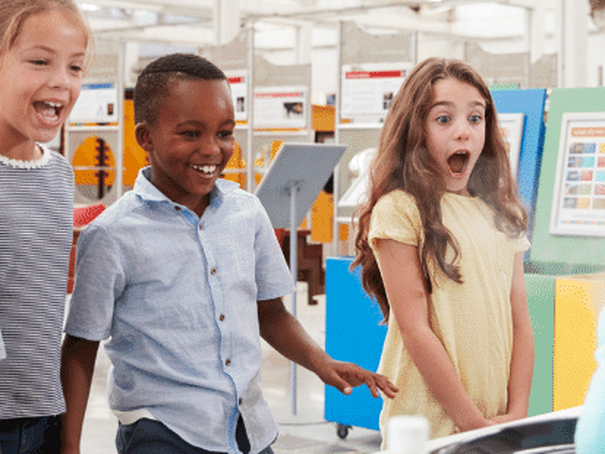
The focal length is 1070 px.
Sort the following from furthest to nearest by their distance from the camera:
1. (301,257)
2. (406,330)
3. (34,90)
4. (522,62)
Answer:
(522,62), (301,257), (406,330), (34,90)

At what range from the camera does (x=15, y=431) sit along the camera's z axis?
1579 mm

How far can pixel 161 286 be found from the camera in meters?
1.66

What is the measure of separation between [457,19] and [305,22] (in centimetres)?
320

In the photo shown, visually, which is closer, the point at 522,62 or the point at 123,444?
the point at 123,444

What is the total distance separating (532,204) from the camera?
3.81 metres

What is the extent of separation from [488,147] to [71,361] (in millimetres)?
899

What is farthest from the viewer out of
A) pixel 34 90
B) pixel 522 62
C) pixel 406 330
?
pixel 522 62

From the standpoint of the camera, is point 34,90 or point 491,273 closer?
point 34,90

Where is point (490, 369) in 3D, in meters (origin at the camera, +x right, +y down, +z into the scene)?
(0.34, 0.26, 1.92)

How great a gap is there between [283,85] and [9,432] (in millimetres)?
8093

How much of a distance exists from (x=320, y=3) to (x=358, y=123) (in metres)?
10.4

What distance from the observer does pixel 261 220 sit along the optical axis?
1850mm

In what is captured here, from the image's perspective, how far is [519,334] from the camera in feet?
6.57

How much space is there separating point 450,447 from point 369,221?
2.80 feet

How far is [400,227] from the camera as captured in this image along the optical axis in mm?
1920

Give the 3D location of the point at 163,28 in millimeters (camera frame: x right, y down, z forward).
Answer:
(-2536, -3627, 19793)

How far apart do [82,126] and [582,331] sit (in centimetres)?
750

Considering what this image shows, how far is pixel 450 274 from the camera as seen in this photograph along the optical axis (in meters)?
1.90

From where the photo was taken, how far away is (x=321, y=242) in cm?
949

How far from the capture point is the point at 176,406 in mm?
1631

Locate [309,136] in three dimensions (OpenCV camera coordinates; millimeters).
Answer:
(66, -779, 9267)

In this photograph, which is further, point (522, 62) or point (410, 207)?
point (522, 62)
